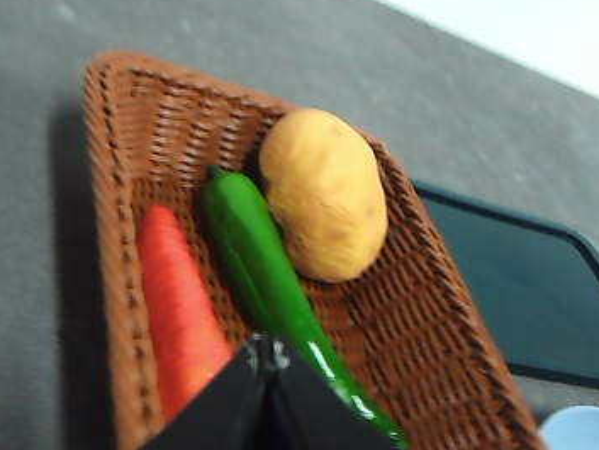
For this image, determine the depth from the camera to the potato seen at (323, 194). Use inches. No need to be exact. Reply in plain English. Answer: The range from the camera to the potato seen at (323, 194) is 15 inches.
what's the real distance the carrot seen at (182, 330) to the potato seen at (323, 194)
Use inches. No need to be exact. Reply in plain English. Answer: From the carrot seen at (182, 330) to the potato seen at (323, 194) it is 5 inches.
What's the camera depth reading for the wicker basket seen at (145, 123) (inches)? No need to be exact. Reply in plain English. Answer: From the viewpoint of this photo, the wicker basket seen at (145, 123) is 15 inches away.
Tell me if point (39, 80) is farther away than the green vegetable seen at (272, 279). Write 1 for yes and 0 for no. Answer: 1
